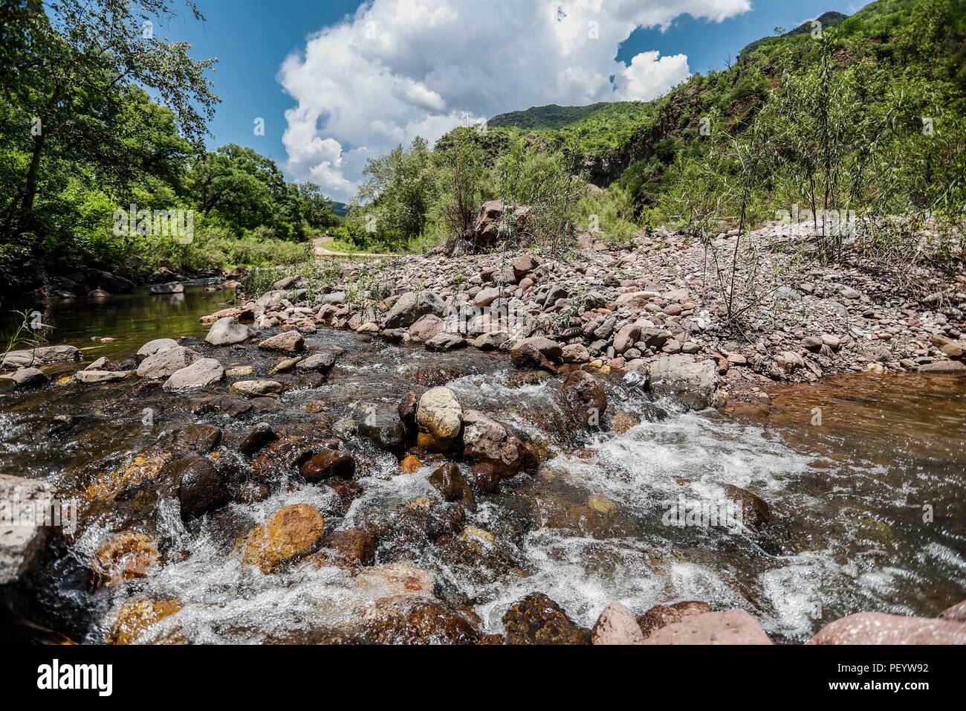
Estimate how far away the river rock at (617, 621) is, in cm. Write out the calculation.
Opposite edges: (591, 633), (643, 633)
Physical size: about 30.0 cm
Size in pixels = 643 - 591 = 52 px
Focal length: about 390 px
Distance = focal length * physical size / size in pixels = 390 * 30.0 / 52 = 225.0 cm
